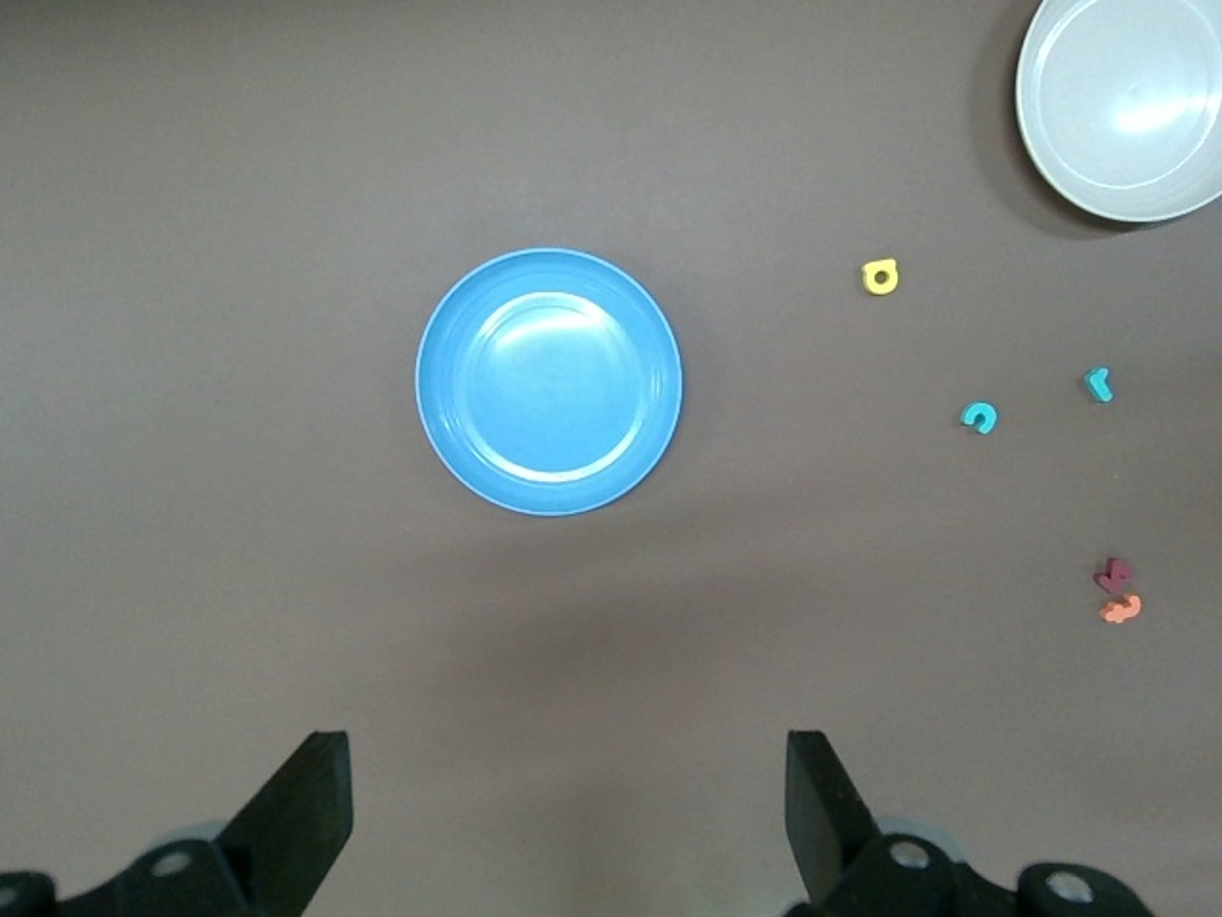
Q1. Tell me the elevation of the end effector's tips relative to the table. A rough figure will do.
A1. 42 centimetres.

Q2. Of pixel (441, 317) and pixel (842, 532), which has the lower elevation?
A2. Pixel (842, 532).

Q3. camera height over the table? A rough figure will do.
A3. 58 centimetres.

